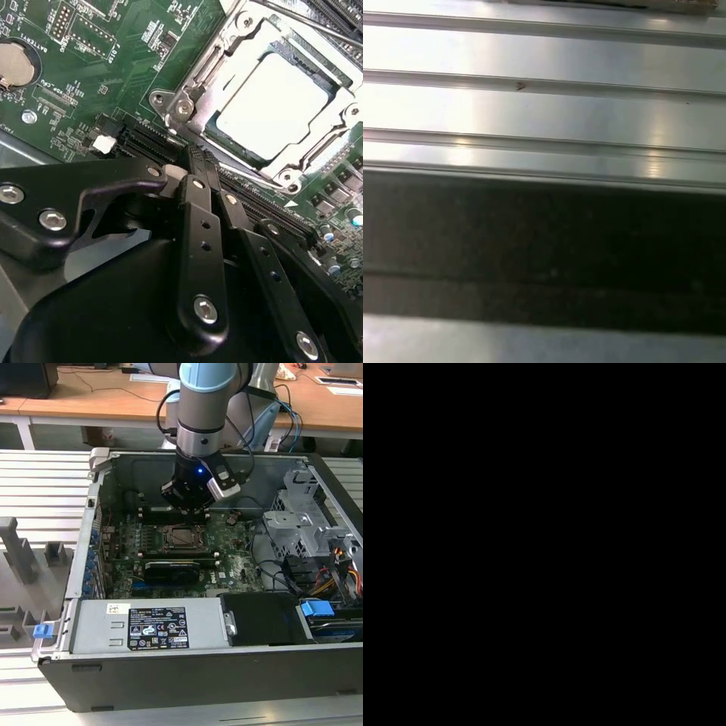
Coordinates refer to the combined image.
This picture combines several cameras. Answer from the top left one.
**Would you say the green motherboard at x=85, y=84 sits under 30 centimeters away from the camera?**
yes

**Which is further into the scene, point x=15, y=215 or the cpu cover at x=196, y=79?**
the cpu cover at x=196, y=79

**How far off is point x=304, y=203 from whoever took this picture?**
18.5 centimeters

**What's the distance to point x=276, y=174 from the camera position?**
16.7 centimeters

**Check whether the distance from the camera to point x=69, y=76 exceeds 30 centimeters.**
no

**closest to cam between point x=96, y=290 and point x=251, y=159?**
point x=96, y=290

